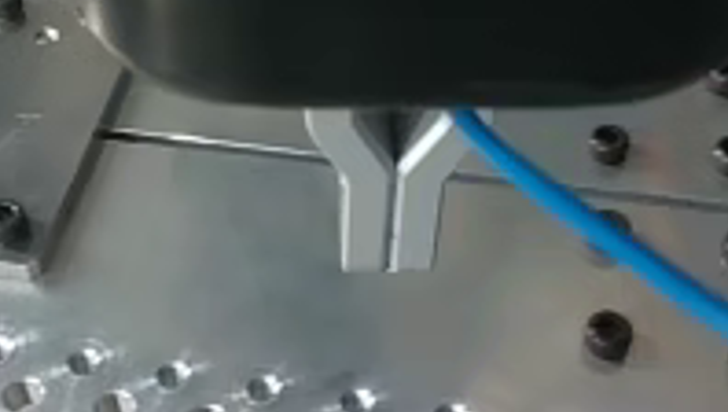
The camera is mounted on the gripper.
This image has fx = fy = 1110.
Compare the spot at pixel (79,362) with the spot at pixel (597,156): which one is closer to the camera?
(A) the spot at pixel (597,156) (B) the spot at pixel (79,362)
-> B
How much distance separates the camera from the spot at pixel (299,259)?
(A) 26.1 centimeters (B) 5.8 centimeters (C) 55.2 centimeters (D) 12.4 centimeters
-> A
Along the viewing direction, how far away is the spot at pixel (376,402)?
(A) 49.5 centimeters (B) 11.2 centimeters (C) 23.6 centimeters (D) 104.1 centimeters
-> C
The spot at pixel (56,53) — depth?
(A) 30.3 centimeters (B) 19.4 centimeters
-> A
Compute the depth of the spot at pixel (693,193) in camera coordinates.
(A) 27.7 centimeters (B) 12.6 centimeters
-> A
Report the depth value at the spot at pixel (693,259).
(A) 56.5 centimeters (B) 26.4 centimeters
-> B
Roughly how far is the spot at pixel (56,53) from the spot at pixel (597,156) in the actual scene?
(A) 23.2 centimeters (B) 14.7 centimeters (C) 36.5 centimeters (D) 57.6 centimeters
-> B
